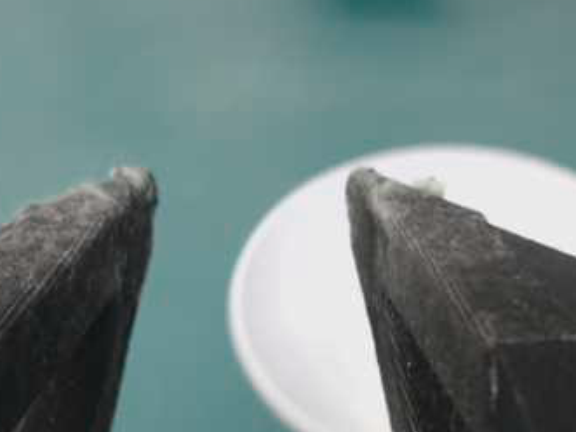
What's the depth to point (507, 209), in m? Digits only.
0.46
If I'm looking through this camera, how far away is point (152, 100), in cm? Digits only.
62
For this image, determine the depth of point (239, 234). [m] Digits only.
0.53
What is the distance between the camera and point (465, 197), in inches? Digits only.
18
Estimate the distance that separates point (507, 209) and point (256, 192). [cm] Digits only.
14
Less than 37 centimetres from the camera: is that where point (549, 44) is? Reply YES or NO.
NO
